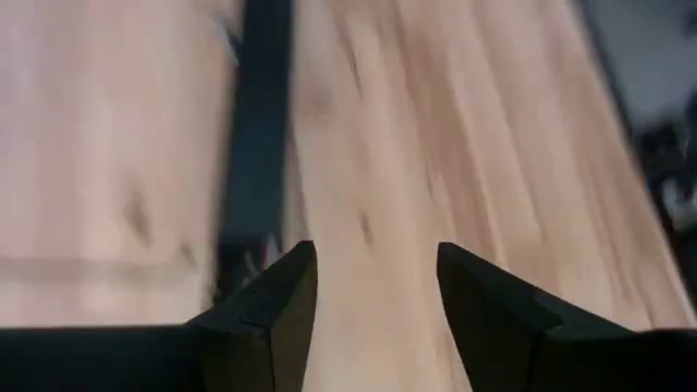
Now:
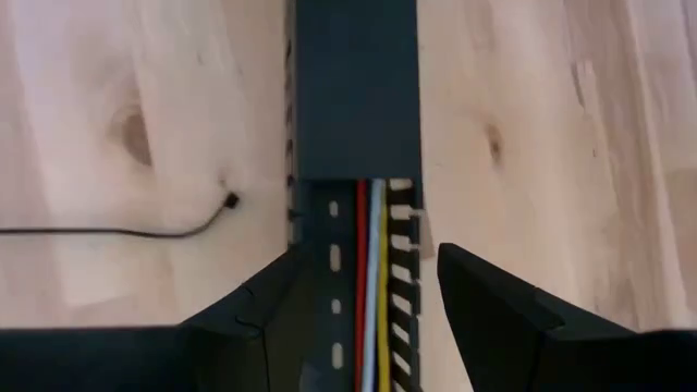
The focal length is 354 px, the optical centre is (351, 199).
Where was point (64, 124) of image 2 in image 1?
[100, 209]
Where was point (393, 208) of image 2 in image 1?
hidden
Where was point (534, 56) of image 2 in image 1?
[398, 170]
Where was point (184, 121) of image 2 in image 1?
[166, 209]
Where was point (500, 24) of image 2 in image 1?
[374, 151]
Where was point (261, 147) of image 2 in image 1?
[209, 225]
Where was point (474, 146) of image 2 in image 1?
[351, 228]
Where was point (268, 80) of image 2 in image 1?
[218, 186]
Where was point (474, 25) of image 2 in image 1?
[355, 152]
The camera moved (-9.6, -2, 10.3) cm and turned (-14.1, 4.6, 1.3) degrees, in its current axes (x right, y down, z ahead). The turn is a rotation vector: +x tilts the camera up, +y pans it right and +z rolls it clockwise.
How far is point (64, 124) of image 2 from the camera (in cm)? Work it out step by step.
In image 1: (100, 209)
Lens distortion: small
Without the rotation = (100, 209) rotated by (14.1, -4.6, -1.3) degrees = (47, 125)
Parallax in x = 47 - 64 = -17 px
Pixels from centre = 47 - 351 = -304 px
Depth = (focal length * move right - pixels from centre * move ahead) / parallax = (354 * (-9.6) - (-304) * 10.3) / (-17) = (-3398.4 - (-3131.2)) / (-17) = -267.2 / (-17) = 15.7 cm
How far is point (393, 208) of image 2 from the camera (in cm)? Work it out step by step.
In image 1: hidden, so can't triangulate
Estimated depth ≈ 16.5 cm
